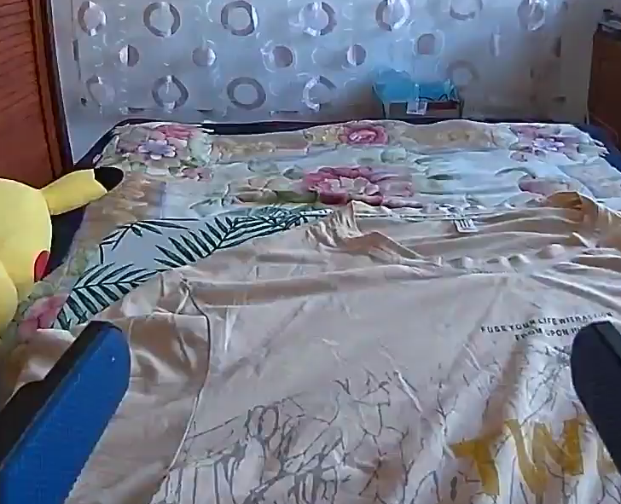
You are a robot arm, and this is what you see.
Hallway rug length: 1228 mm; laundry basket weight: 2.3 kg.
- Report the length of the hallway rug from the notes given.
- The hallway rug is 1228 mm long.
- For this photo, is the peach T-shirt seen at [404, 378] or the flowered quilt seen at [362, 165] closer to the camera?
- The peach T-shirt
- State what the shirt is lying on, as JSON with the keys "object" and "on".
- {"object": "shirt", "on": "bed"}
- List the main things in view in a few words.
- T-shirt, bed, floral bedding, yellow plush toy, patterned curtain
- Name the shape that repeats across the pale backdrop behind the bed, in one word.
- Circles
- How far away from the viewer does the point at [274, 44] sit?
- 2.00 metres
